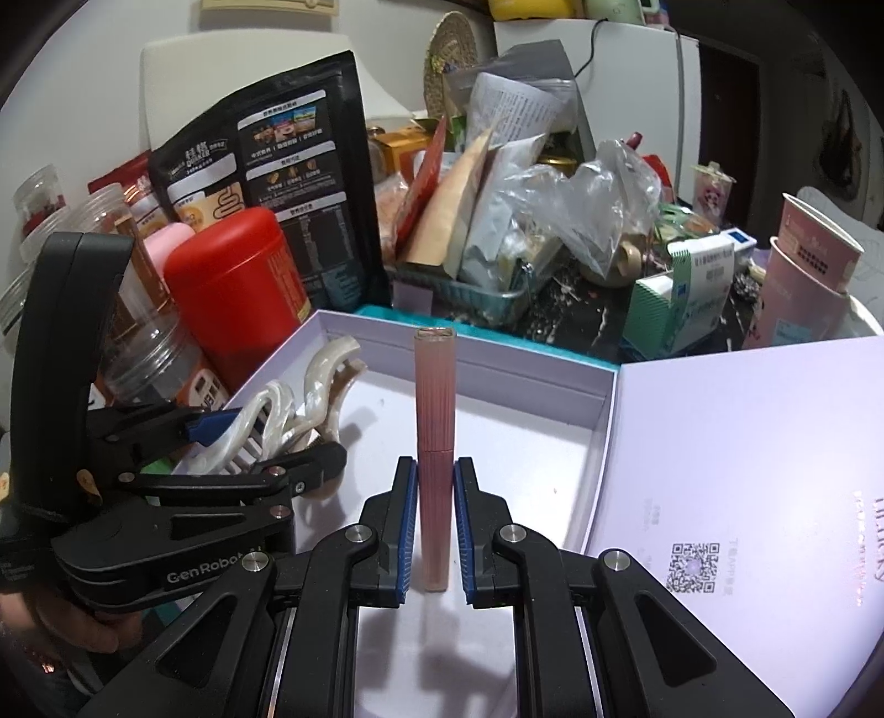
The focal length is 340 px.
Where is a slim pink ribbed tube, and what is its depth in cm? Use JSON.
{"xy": [435, 442], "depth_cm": 10.9}
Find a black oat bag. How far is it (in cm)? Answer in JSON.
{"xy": [266, 183], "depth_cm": 23.8}
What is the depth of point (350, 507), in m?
0.20
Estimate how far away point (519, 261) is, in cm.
26.4
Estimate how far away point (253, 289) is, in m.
0.20
